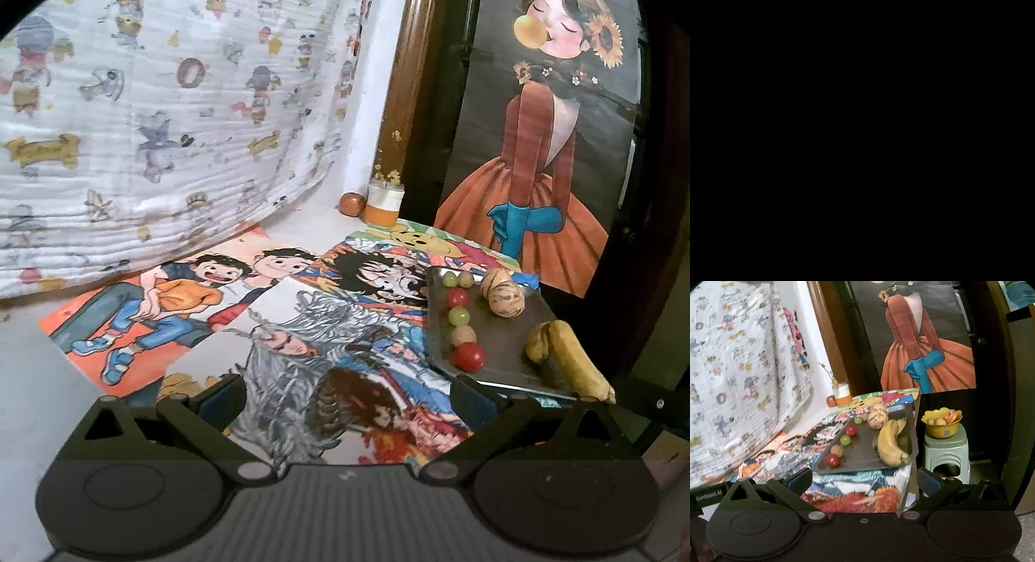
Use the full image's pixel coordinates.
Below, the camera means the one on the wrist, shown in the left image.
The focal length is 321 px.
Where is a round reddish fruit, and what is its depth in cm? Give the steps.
Location: (351, 204)
Edges: (339, 199), (364, 209)
Apparent size = √((364 − 339)² + (209 − 199)²) = 27 px
Physical size ≈ 6.5 cm
Distance from the camera = focal length × physical size ÷ apparent size = 321 × 6.5 ÷ 27 = 77.3 cm
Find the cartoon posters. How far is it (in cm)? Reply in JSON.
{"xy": [298, 345], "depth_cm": 27.7}
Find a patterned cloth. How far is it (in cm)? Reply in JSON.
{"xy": [151, 128], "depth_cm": 23.5}
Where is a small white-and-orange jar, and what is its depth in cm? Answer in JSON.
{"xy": [385, 204], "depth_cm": 70.3}
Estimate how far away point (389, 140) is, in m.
0.737
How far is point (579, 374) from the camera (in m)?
0.243
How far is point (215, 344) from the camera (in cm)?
25.1
